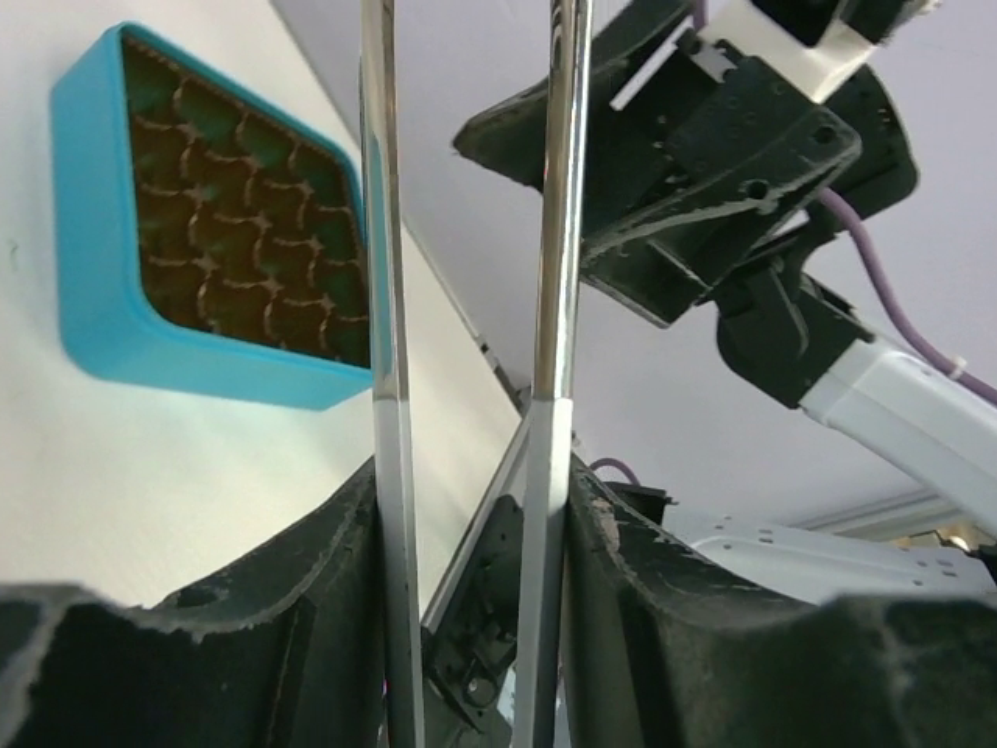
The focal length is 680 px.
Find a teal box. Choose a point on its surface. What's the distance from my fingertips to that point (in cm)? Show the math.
Where the fingertips would meet: at (473, 460), depth ≈ 14.9 cm
Teal box: at (207, 201), depth ≈ 37.3 cm
Ahead = object depth - fingertip depth = 37.3 - 14.9 = 22.4 cm
Right of the fingertips ≈ -15.1 cm
Down from the fingertips ≈ -11.6 cm
Straight-line distance = √(ahead² + right² + down²) = √(22.4² + (-15.1)² + (-11.6)²) = 29.4 cm
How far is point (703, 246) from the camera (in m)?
0.272
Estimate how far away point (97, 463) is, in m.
0.309
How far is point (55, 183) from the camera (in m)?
0.342
